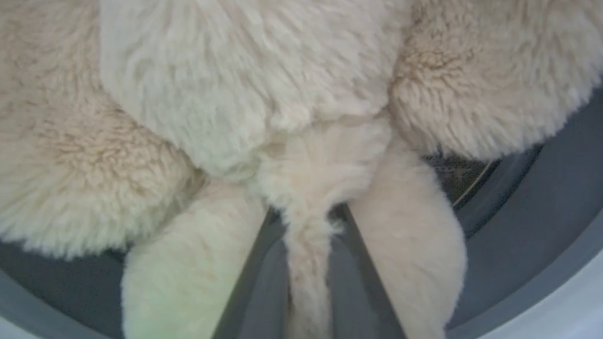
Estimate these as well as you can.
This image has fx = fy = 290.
| the spot at 533,161 observed depth | 17 cm |
| the plush laundry seen at 238,74 z-depth | 8 cm |
| depth of the spot at 519,109 | 9 cm |
| the spot at 434,144 z distance from camera | 10 cm |
